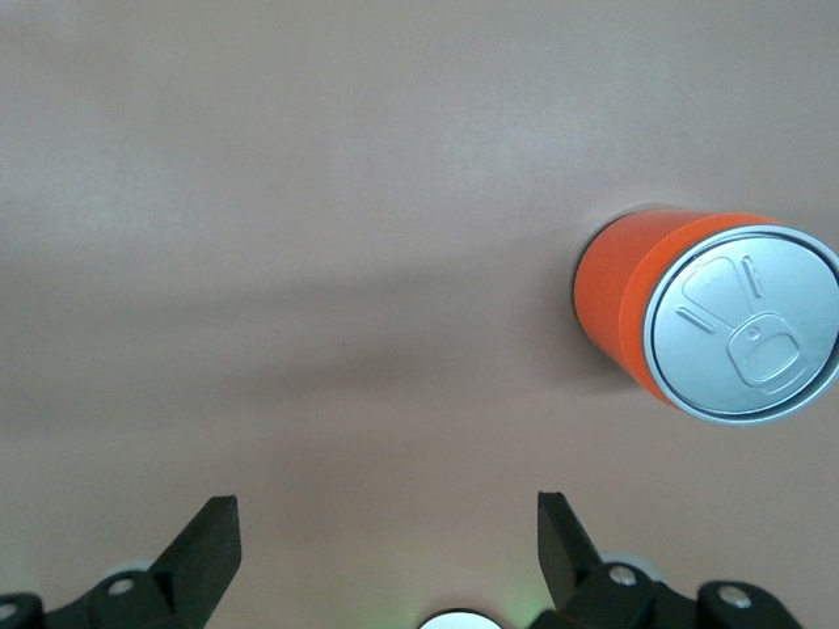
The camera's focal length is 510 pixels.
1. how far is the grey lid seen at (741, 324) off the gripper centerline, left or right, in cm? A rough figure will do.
right 26
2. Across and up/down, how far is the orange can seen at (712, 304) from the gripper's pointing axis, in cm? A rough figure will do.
right 24, then up 4
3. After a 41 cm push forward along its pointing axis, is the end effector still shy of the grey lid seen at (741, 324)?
no
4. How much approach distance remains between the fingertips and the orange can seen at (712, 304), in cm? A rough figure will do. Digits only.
23
